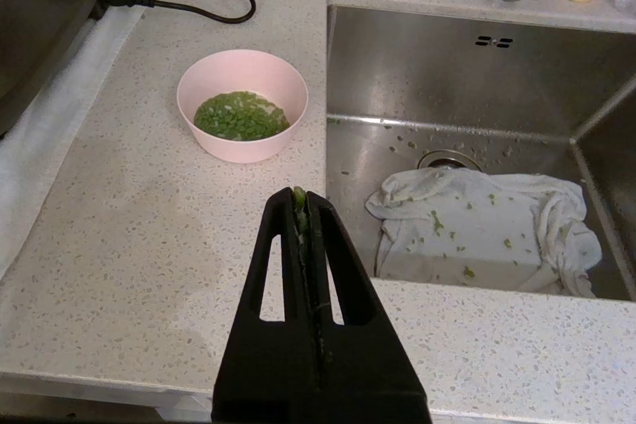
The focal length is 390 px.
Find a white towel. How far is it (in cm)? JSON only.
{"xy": [484, 230], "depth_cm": 54.6}
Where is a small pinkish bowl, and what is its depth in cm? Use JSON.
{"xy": [234, 70], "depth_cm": 38.8}
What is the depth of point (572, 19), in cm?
49.7
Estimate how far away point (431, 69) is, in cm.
57.1
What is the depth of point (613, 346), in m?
0.28
